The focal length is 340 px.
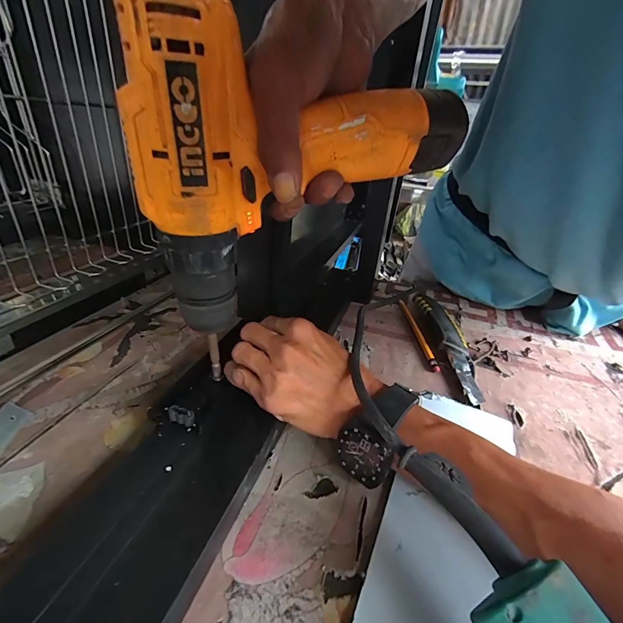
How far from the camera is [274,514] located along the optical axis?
213 mm

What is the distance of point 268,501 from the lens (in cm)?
22.0

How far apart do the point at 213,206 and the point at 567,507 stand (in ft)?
0.80

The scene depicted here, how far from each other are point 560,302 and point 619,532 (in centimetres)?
31.2

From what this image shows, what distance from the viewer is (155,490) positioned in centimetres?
19.4

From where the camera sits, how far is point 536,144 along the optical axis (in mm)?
209

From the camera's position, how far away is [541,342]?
16.59 inches

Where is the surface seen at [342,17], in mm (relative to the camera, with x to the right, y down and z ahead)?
(17, -157, 179)

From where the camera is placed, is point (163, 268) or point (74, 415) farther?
point (163, 268)

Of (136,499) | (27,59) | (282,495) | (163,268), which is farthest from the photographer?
(27,59)

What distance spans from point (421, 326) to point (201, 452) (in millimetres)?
305

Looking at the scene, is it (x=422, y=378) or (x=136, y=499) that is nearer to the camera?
(x=136, y=499)

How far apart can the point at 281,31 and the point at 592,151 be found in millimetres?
174

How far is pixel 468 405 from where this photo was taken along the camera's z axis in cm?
30.7

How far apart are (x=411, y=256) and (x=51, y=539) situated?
1.638 ft

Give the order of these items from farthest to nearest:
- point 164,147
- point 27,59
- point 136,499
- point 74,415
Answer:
point 27,59 > point 74,415 > point 136,499 > point 164,147

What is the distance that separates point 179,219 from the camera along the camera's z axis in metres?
0.18

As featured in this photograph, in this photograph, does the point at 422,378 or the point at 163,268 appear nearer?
the point at 422,378

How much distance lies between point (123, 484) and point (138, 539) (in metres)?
0.04

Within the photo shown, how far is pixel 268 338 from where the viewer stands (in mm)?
251

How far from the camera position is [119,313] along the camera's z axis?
397 millimetres

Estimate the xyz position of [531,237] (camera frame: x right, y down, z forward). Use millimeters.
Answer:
(195, -66, 297)

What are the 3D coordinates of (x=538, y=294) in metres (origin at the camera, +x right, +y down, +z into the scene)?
(0.282, -0.021, 0.416)
